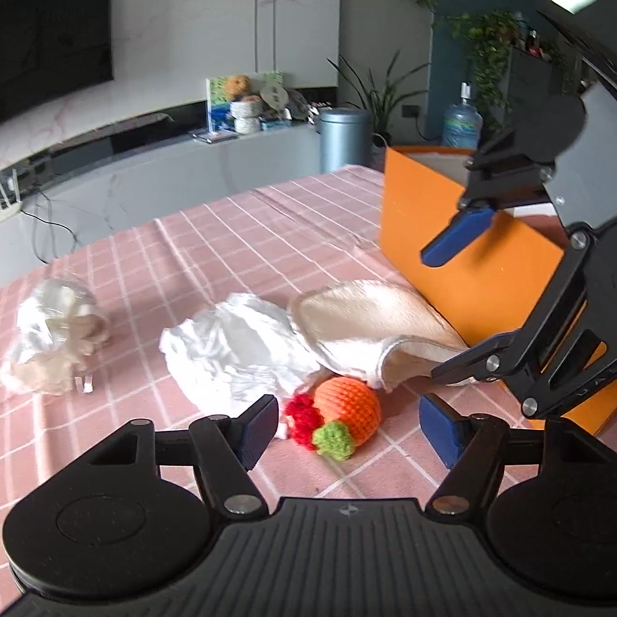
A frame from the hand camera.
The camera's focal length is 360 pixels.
Can you estimate how far the crumpled white cloth at (237, 349) is from the beige cloth at (369, 323)?
Roughly 0.109 metres.
Can I get the width of the orange box at (441, 246)?
Roughly 0.017 metres.
